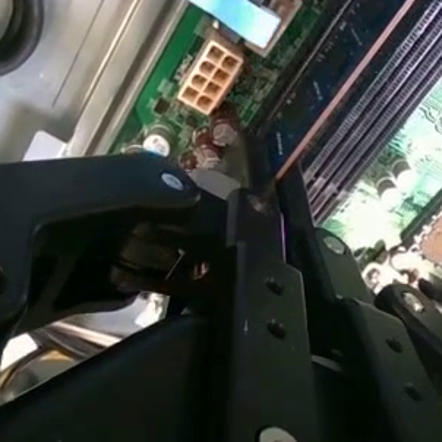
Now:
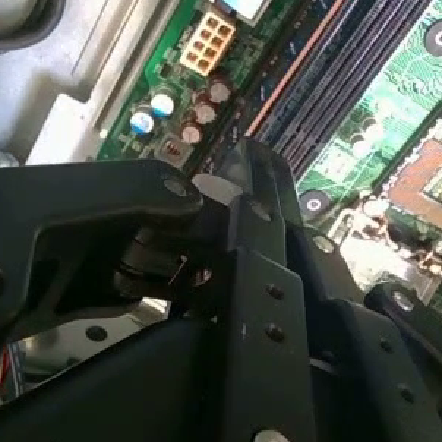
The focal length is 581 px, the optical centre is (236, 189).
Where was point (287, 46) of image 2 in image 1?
[307, 80]
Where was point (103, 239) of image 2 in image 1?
on the gripper
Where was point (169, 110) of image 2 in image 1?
[164, 152]
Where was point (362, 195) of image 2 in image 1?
[389, 246]
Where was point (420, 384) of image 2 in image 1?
on the gripper
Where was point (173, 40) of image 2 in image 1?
[169, 70]
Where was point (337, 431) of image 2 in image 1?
on the gripper
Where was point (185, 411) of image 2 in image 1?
on the gripper
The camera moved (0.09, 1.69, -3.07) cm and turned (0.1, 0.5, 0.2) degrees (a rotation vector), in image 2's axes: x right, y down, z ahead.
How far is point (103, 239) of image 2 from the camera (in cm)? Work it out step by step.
In image 1: it moves with the camera, so can't triangulate
Depth by eye ≈ 9.4 cm
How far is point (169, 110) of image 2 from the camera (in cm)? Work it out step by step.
In image 1: (164, 152)
Lens distortion: small
Corrected for the turn = (164, 152) rotated by (-0.1, -0.5, -0.2) degrees = (159, 153)
Shift in y = 153 − 110 = 43 px
Pixels from centre = 153 − 189 = -36 px
Depth = (focal length × move down − pixels from centre × move ahead) / shift = (581 × 1.69 − (-36) × (-3.07)) / 43 = (981.89 − 110.52) / 43 = 871.37 / 43 = 20.3 cm
